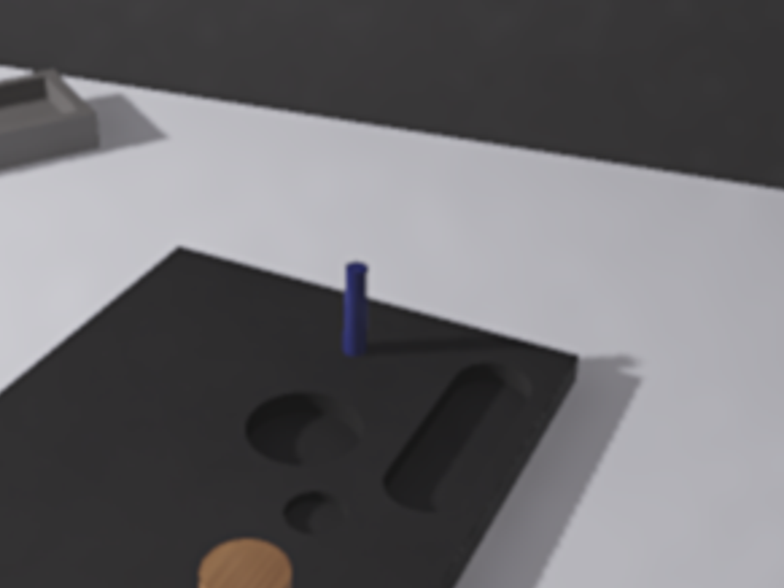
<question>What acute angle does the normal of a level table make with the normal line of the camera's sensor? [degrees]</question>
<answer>58</answer>
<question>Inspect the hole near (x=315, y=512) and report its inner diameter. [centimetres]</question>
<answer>1.7</answer>
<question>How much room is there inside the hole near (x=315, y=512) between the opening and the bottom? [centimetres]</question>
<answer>0.4</answer>
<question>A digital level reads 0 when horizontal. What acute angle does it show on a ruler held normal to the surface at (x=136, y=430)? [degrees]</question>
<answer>90</answer>
